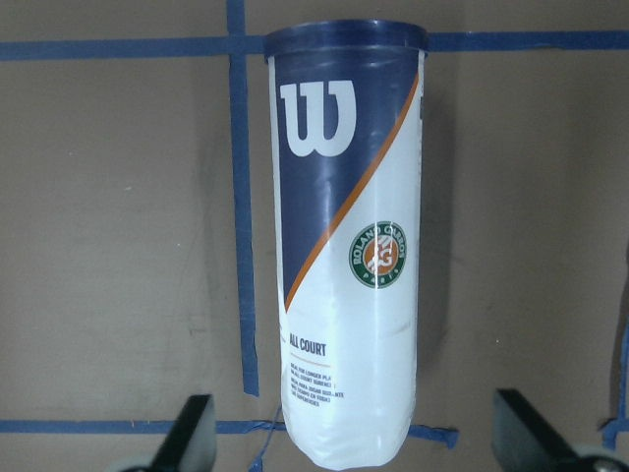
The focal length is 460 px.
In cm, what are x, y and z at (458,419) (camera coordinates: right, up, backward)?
(9.4, -12.0, -30.1)

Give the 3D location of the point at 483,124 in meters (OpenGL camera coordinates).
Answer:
(0.096, 0.065, -0.262)

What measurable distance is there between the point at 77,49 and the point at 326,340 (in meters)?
0.213

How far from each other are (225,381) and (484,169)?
0.683 feet

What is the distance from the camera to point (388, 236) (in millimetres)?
204

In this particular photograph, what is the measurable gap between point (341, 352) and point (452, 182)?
0.405ft

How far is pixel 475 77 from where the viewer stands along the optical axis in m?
0.256

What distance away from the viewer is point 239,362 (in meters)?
0.295

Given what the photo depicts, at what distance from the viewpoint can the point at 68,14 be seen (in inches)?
9.95

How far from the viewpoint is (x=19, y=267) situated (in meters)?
0.283

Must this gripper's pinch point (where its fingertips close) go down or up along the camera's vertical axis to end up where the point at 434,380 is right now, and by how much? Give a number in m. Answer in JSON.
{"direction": "down", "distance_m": 0.034}

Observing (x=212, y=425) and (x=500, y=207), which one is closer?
(x=212, y=425)

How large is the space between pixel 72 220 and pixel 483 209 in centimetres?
24.8

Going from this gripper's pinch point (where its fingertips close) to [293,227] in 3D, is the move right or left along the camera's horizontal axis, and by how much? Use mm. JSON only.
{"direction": "left", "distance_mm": 22}

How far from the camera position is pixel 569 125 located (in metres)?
0.261

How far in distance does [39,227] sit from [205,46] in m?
0.149

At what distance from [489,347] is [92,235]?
0.257 meters

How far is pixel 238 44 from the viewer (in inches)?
10.03

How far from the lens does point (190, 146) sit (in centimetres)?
26.7

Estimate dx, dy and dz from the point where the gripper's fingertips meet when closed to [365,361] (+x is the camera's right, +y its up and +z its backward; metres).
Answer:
(0.011, 0.000, -0.053)

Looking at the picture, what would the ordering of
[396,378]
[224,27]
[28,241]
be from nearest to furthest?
[396,378] → [224,27] → [28,241]

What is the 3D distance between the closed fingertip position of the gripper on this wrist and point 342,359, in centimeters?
5.3

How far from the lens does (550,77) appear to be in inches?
10.06

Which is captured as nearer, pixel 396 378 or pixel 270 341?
pixel 396 378

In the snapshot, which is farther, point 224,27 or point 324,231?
point 224,27

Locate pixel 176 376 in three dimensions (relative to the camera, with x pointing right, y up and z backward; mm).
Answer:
(-91, -90, -297)

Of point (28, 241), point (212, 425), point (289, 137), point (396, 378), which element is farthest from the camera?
point (28, 241)
